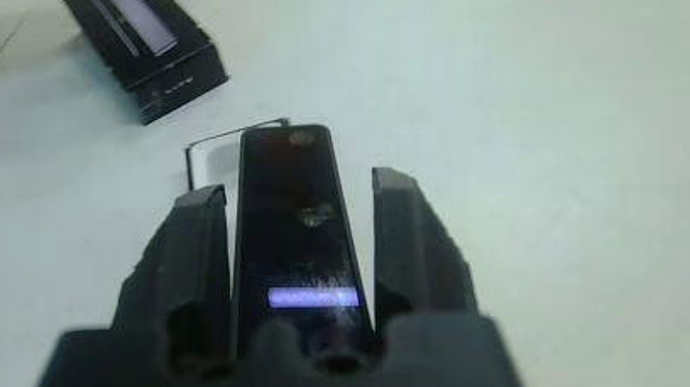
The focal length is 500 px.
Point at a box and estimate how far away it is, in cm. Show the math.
Location: (163, 58)
Opposite edges: (106, 64), (184, 12)
Size in the image = √((184 - 106)² + (64 - 12)²) = 94 px
Actual size ≈ 5.1 cm
Depth = focal length · actual size / size in the image = 500 · 5.1 / 94 = 27.1 cm
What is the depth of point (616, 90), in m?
0.229
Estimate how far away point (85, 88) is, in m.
0.292
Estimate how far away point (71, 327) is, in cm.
20.9
